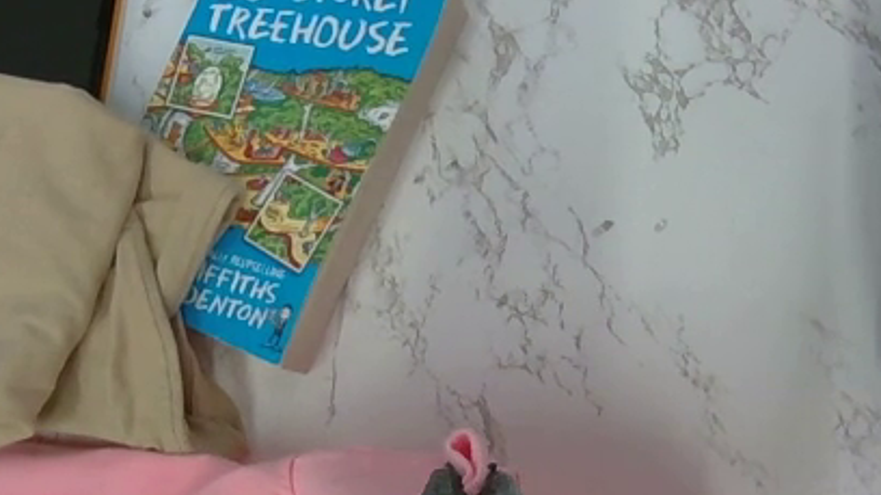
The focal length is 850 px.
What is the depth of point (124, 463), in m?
0.388
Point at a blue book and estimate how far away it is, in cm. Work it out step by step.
Pixel: (305, 63)
Edge pixels: (161, 81), (390, 184)
Span in pixels = sqrt((390 - 161)^2 + (184 - 81)^2) = 251 px
Physical span ≈ 12.9 cm
Distance from the camera = focal length * physical span / span in pixels = 850 * 12.9 / 251 = 43.7 cm
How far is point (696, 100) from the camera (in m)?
0.393
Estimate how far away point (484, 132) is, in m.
0.410
